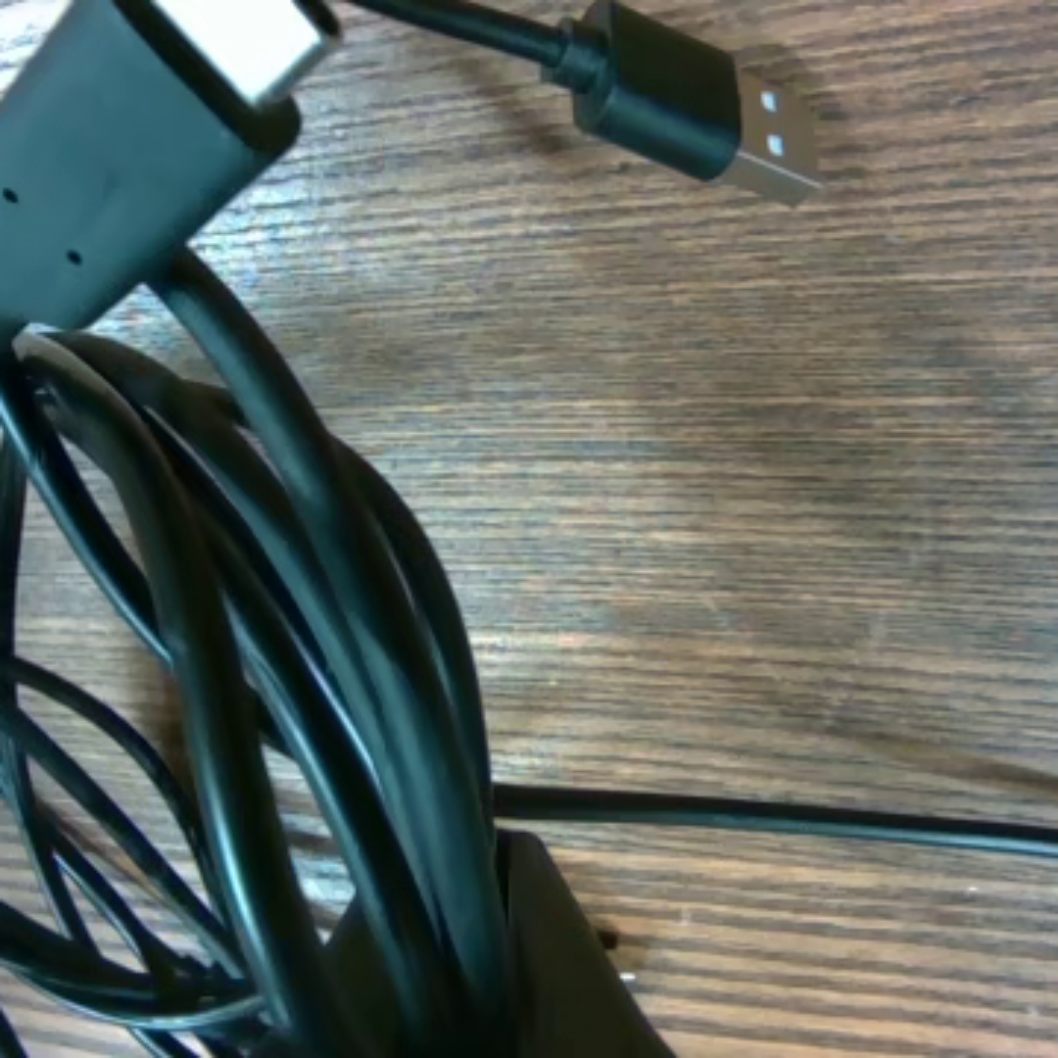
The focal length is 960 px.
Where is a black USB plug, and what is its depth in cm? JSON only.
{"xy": [665, 92], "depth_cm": 9.7}
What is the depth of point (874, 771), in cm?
12.7
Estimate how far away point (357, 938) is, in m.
0.070
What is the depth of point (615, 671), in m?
0.134
